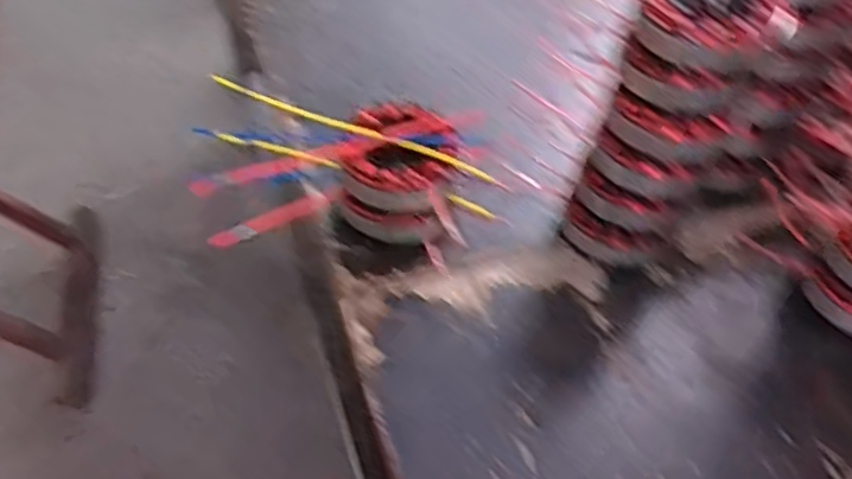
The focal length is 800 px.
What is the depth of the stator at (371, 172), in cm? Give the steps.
Edge pixels: (196, 134), (498, 180)
True span ≈ 21.3 cm
Span in the image = √((498 − 196)² + (180 − 134)²) = 305 px
Depth = focal length × true span ÷ span in the image = 800 × 21.3 ÷ 305 = 55.9 cm
